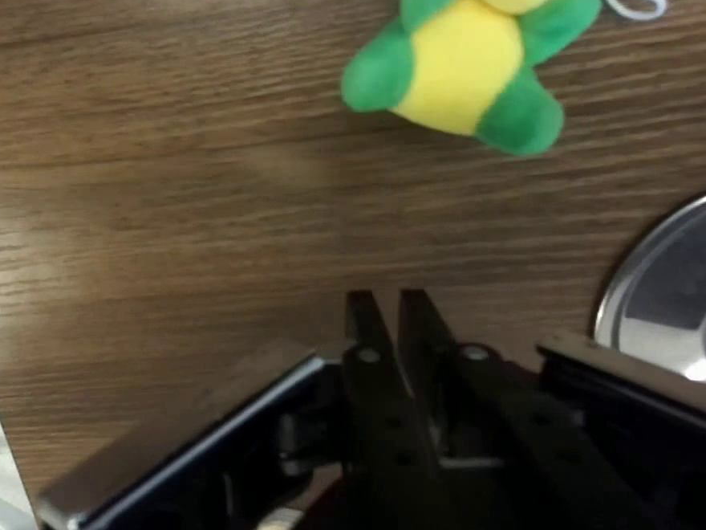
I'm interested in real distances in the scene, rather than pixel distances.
[INFO] the point at (200, 104) distance from the point at (329, 14): 0.045 metres
[INFO] d(the point at (152, 205), the point at (492, 491)): 0.134 metres
[INFO] depth at the point at (200, 104): 0.170 metres
[INFO] viewer distance to the point at (507, 177): 0.178 metres
[INFO] straight-line distance the point at (507, 177) to the point at (57, 45): 0.136 metres
[INFO] farthest of the point at (685, 413) and the point at (329, 14): the point at (329, 14)
